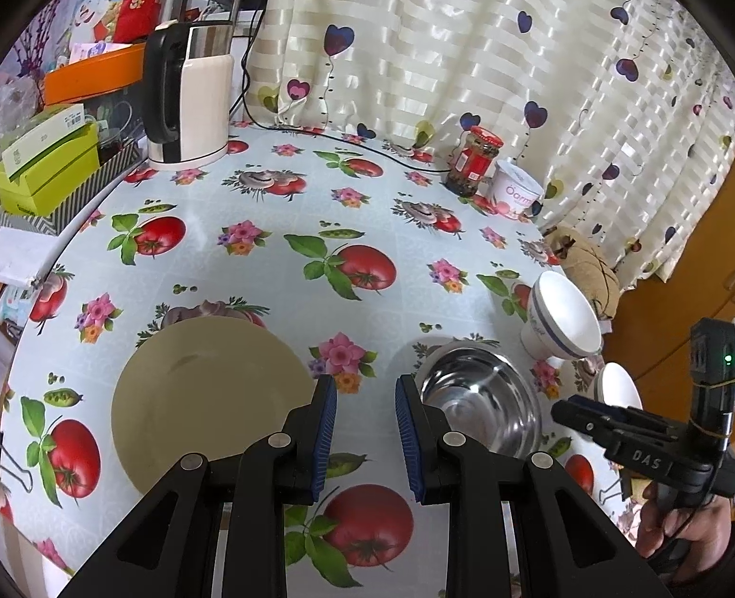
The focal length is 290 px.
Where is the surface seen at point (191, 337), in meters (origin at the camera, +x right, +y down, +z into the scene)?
(-0.127, 0.027, 0.184)

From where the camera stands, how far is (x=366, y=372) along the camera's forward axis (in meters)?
0.241

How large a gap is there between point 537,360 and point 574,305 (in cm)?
8.6

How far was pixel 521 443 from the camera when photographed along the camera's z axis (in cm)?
20.7

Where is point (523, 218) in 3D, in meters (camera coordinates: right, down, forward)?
(0.337, -0.177, 0.556)

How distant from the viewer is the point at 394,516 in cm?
17.1

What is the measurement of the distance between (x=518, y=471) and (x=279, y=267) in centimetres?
26.9

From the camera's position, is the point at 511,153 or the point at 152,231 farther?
the point at 511,153

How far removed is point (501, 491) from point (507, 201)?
55.4cm

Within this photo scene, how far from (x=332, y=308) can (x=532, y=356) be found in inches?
9.36

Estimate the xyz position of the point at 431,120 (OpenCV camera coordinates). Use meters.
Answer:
(0.134, -0.372, 0.518)

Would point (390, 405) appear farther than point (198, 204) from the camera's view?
No

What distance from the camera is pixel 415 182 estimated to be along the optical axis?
1.629 ft

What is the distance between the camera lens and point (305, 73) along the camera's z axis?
44.2 cm

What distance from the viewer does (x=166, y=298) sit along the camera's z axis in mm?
226

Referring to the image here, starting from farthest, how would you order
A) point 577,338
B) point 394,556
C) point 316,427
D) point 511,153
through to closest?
point 511,153
point 577,338
point 394,556
point 316,427

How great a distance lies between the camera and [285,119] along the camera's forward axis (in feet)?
1.705

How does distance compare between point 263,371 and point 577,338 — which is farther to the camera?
point 577,338

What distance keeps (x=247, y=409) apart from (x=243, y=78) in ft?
1.835

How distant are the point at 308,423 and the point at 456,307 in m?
0.264

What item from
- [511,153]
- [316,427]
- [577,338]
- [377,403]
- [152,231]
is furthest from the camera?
[511,153]

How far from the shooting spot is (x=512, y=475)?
0.062 meters

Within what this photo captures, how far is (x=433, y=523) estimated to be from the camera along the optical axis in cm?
17.2
